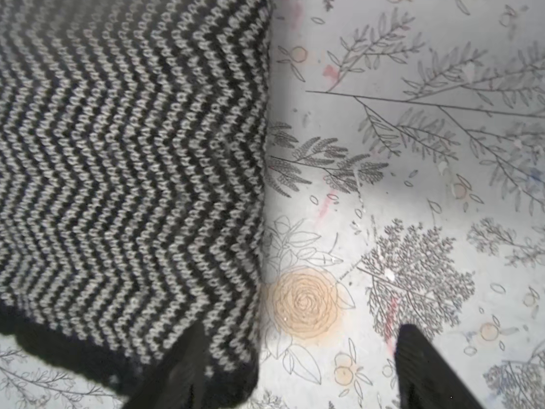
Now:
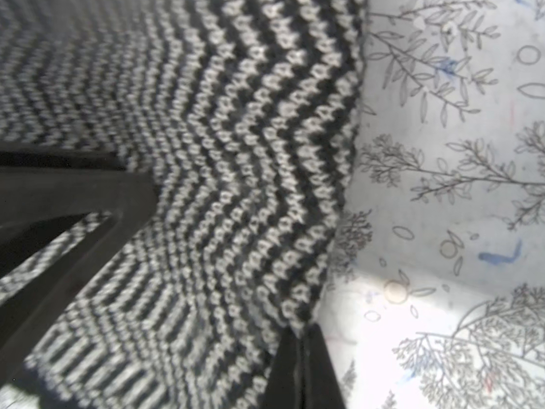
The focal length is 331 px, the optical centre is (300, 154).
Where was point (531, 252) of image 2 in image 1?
out of view
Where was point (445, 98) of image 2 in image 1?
[533, 196]
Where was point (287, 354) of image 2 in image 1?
on the gripper
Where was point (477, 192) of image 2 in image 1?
out of view
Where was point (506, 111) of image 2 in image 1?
out of view
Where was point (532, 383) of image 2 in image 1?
out of view
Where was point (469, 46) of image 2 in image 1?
out of view
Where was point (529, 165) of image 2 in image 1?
out of view
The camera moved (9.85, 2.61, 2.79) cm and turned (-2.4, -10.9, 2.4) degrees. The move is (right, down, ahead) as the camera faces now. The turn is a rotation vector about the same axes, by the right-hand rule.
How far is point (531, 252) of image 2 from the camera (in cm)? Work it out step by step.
Match in image 1: out of view, so can't triangulate
Estimated depth ~ 11.4 cm
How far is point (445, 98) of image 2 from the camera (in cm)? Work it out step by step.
Match in image 1: (533, 196)
Lens distortion: small
With the camera's turn undone = (533, 196) rotated by (2.4, 10.9, -2.4) degrees = (644, 175)
Shift in x = 644 - 445 = 199 px
Pixels from centre = 644 - 300 = 344 px
Depth = (focal length * move right - pixels from centre * move ahead) / shift = (331 * 9.85 - 344 * 2.79) / 199 = (3260.35 - 959.76) / 199 = 2300.59 / 199 = 11.6 cm
